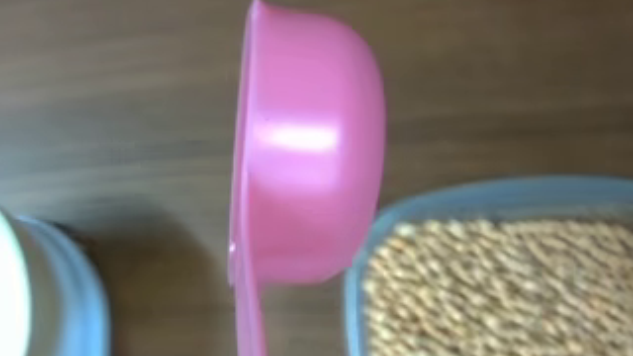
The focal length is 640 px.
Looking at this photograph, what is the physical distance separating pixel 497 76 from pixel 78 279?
0.920ft

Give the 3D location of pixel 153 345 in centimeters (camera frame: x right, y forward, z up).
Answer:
(-10.2, 39.0, -10.5)

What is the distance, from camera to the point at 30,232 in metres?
0.379

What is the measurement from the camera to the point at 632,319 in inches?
12.19

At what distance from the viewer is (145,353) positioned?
390mm

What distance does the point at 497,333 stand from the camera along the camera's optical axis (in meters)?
0.303

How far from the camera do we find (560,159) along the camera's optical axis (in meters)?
0.372

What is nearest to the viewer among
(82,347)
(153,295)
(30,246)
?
(30,246)

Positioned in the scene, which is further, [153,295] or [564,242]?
[153,295]

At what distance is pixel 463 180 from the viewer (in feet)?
1.244

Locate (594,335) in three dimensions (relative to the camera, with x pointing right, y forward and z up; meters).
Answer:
(0.134, 0.310, -0.076)

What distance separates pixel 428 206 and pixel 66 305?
0.690 feet

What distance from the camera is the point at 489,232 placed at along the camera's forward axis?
31.8cm

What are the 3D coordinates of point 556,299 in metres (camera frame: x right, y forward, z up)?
(0.117, 0.313, -0.060)

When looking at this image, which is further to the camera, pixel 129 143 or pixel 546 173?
pixel 129 143

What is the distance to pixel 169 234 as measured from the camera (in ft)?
1.337

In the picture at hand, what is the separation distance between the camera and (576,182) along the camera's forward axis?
296 millimetres

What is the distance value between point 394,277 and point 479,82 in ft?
0.485

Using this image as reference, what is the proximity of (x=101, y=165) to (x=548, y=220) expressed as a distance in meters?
0.283

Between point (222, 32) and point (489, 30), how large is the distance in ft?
0.560

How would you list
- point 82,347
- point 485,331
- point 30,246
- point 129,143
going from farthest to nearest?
point 129,143
point 82,347
point 30,246
point 485,331

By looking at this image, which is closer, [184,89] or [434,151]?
[434,151]

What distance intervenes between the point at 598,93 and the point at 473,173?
0.082 metres
